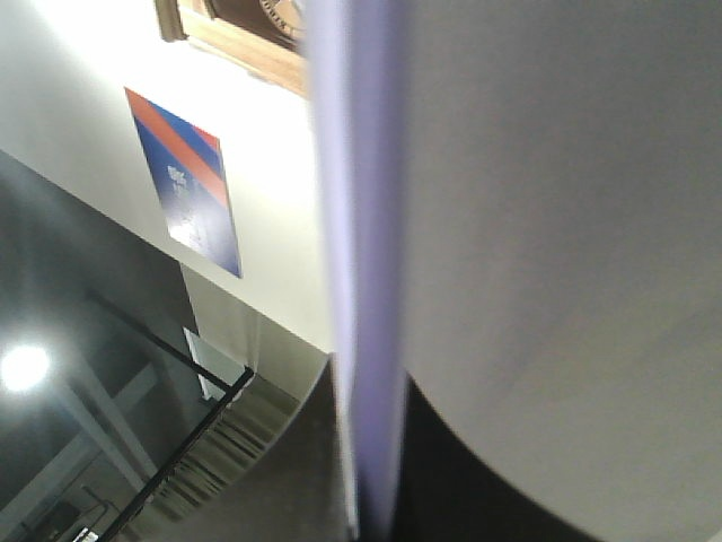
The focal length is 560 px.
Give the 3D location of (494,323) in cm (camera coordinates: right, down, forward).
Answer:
(10.7, 5.6, 44.4)

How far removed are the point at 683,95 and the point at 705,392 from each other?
0.232 metres

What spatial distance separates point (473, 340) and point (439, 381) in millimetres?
49

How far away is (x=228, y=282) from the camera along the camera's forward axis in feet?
5.718

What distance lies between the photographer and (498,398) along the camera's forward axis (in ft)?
1.606

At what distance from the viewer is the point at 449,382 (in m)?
0.480

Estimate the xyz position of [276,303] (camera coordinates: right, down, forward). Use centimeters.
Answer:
(-24.8, 15.0, 165.6)

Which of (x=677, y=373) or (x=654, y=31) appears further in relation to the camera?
(x=677, y=373)

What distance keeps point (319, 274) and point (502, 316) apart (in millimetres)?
991

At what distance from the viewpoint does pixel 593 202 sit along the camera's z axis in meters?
0.369

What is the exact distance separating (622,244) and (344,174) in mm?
211

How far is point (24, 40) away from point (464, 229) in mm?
1533

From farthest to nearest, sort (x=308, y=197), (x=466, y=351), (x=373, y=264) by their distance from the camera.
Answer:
1. (x=308, y=197)
2. (x=466, y=351)
3. (x=373, y=264)

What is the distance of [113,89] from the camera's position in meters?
1.377

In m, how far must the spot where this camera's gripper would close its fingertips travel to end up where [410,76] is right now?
0.252

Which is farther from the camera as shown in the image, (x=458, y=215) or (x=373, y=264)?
(x=458, y=215)

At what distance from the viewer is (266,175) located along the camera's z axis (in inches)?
49.21

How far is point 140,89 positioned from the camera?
1.308 metres

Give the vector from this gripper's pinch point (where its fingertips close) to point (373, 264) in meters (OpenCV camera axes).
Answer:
(0.007, -0.024, 0.162)

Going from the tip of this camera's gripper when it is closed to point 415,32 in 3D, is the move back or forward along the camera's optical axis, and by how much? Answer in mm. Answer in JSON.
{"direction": "forward", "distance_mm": 195}

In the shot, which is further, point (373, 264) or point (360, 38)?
point (373, 264)

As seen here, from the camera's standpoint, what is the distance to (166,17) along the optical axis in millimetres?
1060

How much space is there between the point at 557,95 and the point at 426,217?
0.115 meters

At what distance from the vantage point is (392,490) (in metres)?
0.080

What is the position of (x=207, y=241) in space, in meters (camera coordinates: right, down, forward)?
(-0.448, -0.034, 1.632)

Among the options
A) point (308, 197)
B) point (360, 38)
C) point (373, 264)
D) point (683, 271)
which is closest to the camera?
point (360, 38)

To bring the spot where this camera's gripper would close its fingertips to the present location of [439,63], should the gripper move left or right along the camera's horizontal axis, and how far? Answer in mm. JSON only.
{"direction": "right", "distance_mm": 47}
